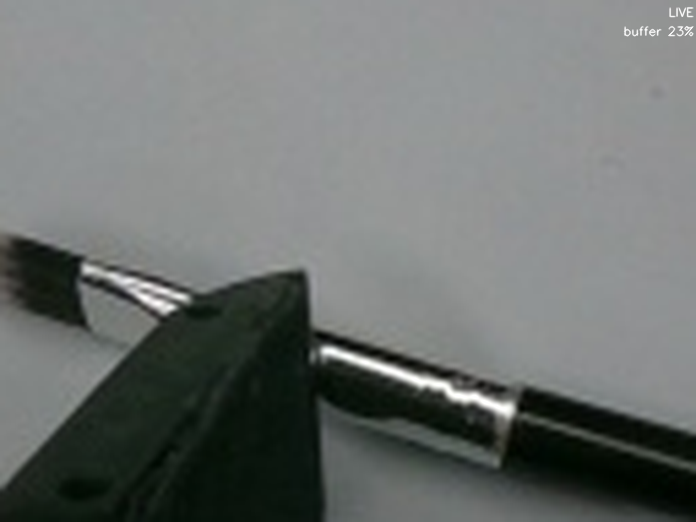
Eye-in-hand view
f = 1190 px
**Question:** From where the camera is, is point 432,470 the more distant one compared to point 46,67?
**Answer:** No.

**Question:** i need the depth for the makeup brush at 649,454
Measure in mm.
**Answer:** 100 mm.

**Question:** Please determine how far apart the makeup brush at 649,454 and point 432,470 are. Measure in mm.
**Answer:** 19 mm.

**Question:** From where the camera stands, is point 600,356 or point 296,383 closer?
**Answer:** Point 296,383.

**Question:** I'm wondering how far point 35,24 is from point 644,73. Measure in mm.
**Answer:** 64 mm.

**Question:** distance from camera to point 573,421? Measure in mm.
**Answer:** 103 mm.

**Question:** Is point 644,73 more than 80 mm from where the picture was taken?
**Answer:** Yes.

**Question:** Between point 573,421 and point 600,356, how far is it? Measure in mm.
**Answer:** 8 mm.

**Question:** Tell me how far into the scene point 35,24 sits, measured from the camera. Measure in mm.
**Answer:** 133 mm.

